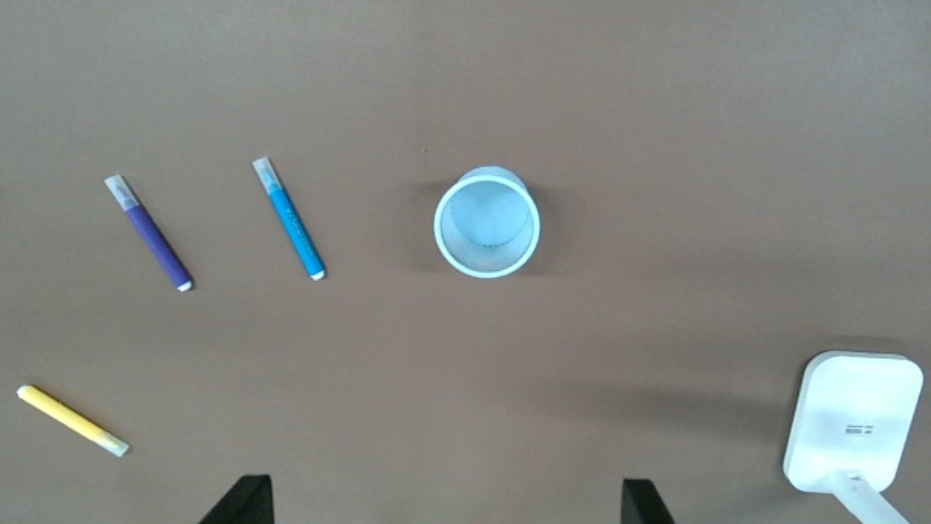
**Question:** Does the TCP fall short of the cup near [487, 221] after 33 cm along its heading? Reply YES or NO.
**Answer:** YES

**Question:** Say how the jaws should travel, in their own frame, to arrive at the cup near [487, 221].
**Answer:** 0.9 cm to the right, 6.6 cm up, 44.3 cm forward

